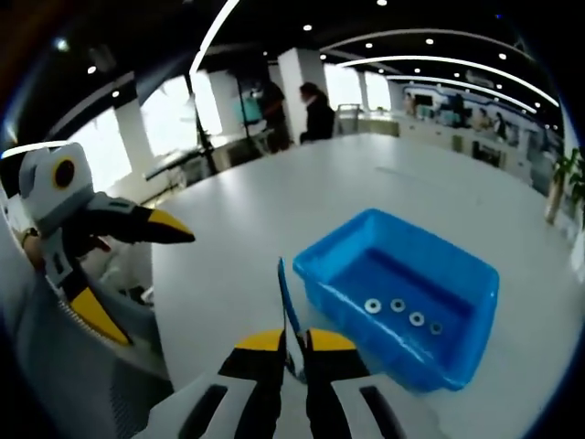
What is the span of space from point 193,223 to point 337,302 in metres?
0.351

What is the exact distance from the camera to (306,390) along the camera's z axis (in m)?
0.116

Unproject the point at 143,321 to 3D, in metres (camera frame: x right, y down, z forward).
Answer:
(-0.191, 0.111, 0.170)

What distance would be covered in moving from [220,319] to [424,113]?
5.266 m

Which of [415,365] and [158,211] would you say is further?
[158,211]

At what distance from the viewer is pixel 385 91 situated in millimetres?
4282

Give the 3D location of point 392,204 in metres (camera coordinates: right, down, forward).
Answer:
(0.177, -0.053, 0.318)

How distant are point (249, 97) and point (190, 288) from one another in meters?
1.866

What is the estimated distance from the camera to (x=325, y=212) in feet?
1.071

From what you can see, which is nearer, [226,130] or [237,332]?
[237,332]

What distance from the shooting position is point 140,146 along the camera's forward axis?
2583 millimetres

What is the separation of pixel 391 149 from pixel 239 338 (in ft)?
2.593

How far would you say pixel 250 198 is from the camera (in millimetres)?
424

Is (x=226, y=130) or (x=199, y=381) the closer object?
(x=199, y=381)

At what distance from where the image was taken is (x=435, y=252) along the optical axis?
158 mm

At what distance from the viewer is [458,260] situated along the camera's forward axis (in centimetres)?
13.7

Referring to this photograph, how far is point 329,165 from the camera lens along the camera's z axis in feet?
1.746
